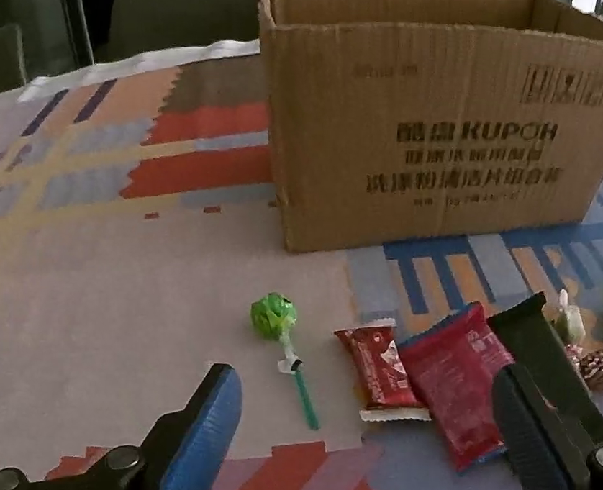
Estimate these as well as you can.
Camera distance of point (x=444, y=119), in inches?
8.9 in, roughly.

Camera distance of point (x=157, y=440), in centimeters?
Its depth is about 8.5 cm.

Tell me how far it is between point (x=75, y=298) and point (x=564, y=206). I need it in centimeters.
~35.4 cm

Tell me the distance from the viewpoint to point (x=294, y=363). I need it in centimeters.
I'd say 22.4 cm.

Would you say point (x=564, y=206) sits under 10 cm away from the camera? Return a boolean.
False

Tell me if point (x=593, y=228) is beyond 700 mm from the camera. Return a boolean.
False

